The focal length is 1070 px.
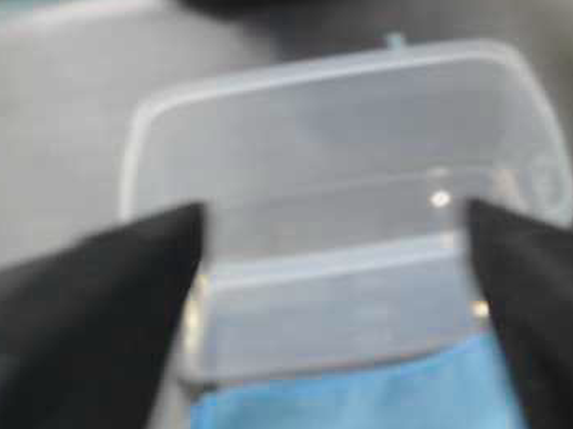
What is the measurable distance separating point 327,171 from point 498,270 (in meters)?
0.425

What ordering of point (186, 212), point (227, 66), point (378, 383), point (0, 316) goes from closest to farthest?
point (0, 316) → point (186, 212) → point (378, 383) → point (227, 66)

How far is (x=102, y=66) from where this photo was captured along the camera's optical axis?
0.674 m

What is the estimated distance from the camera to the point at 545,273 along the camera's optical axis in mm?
112

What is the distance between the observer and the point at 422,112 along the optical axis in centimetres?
55.8

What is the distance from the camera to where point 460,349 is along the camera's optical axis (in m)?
0.451

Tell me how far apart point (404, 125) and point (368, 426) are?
186 millimetres

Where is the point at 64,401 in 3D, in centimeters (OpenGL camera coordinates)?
(-2.1, -1.8, -10.3)

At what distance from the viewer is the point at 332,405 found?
43.8cm

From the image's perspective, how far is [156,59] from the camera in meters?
0.674

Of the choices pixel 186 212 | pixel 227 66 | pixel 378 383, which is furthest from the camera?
pixel 227 66

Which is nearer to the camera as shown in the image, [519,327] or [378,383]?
[519,327]

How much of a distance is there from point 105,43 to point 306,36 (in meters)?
0.132

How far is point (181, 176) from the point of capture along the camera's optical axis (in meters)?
0.555

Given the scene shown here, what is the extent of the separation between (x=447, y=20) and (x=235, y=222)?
8.33 inches

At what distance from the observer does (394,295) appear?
1.526ft

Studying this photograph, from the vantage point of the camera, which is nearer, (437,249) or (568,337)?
(568,337)

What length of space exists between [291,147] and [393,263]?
0.400ft

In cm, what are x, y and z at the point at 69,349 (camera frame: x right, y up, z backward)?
(-2.0, -1.2, -10.0)

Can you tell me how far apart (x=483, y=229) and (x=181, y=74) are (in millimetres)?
532

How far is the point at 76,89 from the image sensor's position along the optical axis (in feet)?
2.164

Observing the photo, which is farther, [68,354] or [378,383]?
[378,383]

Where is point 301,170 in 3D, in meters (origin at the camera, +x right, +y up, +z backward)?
(0.008, 0.023, -0.560)
